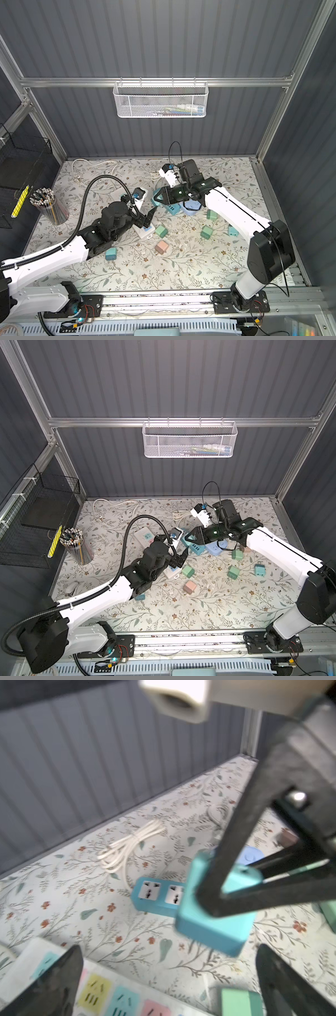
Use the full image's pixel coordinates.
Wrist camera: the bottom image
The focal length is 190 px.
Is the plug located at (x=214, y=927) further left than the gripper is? no
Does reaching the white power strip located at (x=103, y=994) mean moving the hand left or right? left
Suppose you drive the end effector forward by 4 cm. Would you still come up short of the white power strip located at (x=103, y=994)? yes
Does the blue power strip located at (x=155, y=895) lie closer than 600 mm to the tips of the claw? yes
